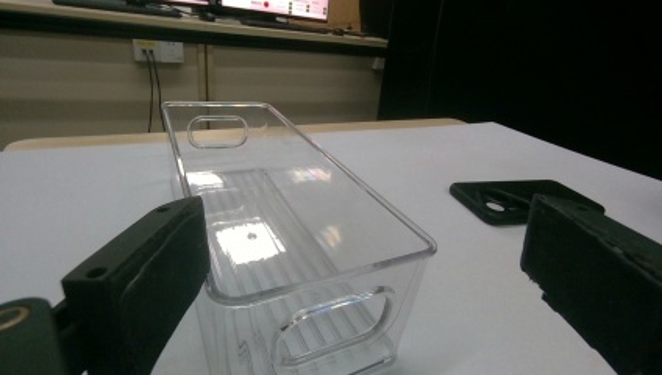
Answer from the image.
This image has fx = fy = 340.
Operator: Looking at this photo, is the spot at (x=113, y=160) or the spot at (x=373, y=111) farther from where the picture was taken?
Robot: From the camera's viewpoint, the farther of the spot at (x=113, y=160) and the spot at (x=373, y=111) is the spot at (x=373, y=111).
Operator: Which is farther away in this picture, the spot at (x=398, y=280) or the spot at (x=622, y=316)?
Robot: Comparing the spot at (x=622, y=316) and the spot at (x=398, y=280), the more distant object is the spot at (x=398, y=280).
Operator: At what distance from the camera does the spot at (x=127, y=32) appear? Report lengths in inches.
Robot: In this image, the depth of the spot at (x=127, y=32) is roughly 37 inches.
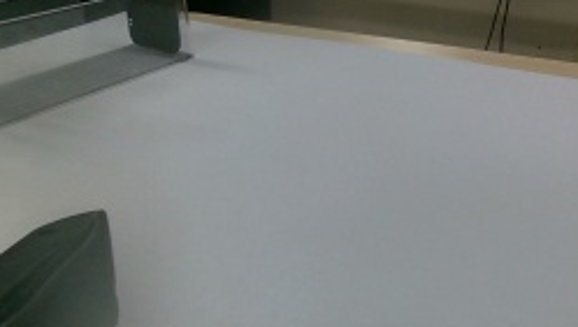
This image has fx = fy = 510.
Operator: Looking at this photo, is the spot at (x=94, y=321) or the spot at (x=258, y=63) farther from where the picture was taken?
Robot: From the camera's viewpoint, the farther of the spot at (x=94, y=321) and the spot at (x=258, y=63) is the spot at (x=258, y=63).
Operator: Which is farther away in this picture, the spot at (x=418, y=323) or the spot at (x=363, y=24)?
Robot: Comparing the spot at (x=363, y=24) and the spot at (x=418, y=323), the more distant object is the spot at (x=363, y=24).
Operator: At what distance from the camera does the spot at (x=237, y=321) appear? Report lengths in inches.
Robot: In this image, the depth of the spot at (x=237, y=321) is roughly 8 inches.
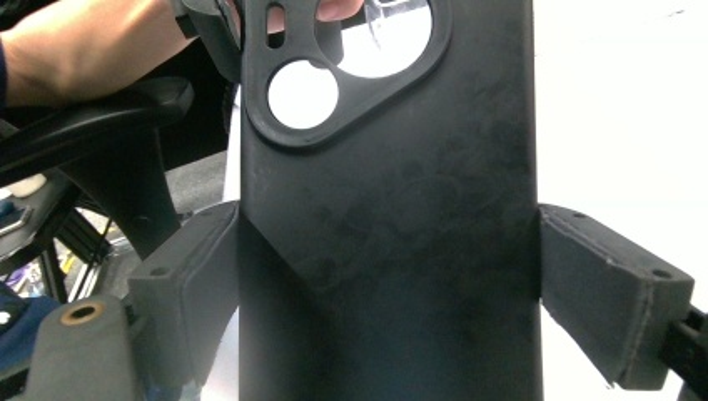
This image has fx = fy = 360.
Operator: Looking at this photo, is the spot at (x=475, y=62) or the spot at (x=675, y=109) farther from where the picture was taken?
Robot: From the camera's viewpoint, the farther of the spot at (x=475, y=62) and the spot at (x=675, y=109) is the spot at (x=675, y=109).
Operator: Which is farther away in this picture, the spot at (x=685, y=97) or the spot at (x=451, y=89)?
Robot: Comparing the spot at (x=451, y=89) and the spot at (x=685, y=97), the more distant object is the spot at (x=685, y=97).
Operator: At what distance from the camera does the spot at (x=268, y=65) appear? Report lengths in inches.
Robot: In this image, the depth of the spot at (x=268, y=65) is roughly 3 inches.
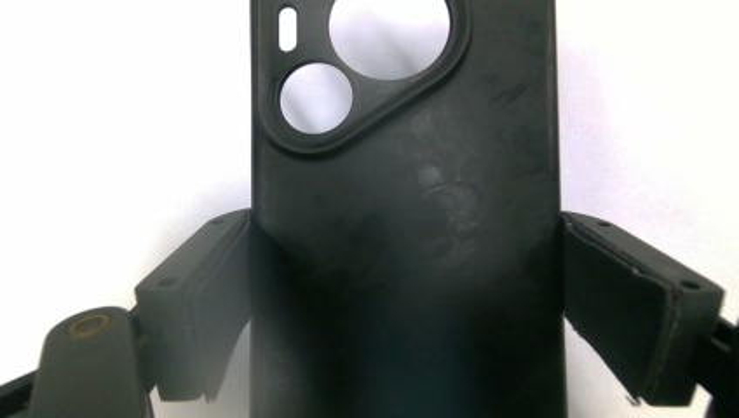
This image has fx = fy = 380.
Operator: Looking at this photo, is the spot at (x=586, y=157) or the spot at (x=394, y=235) farther from where the picture was taken?
Robot: From the camera's viewpoint, the farther of the spot at (x=586, y=157) and the spot at (x=394, y=235) is the spot at (x=586, y=157).
Operator: Which is farther away in this picture, the spot at (x=417, y=162) or the spot at (x=361, y=63)?
Robot: Comparing the spot at (x=361, y=63) and the spot at (x=417, y=162), the more distant object is the spot at (x=361, y=63).
Operator: At what distance from the camera does the spot at (x=368, y=337) appear? Report lengths in inches.
Robot: In this image, the depth of the spot at (x=368, y=337) is roughly 3 inches.
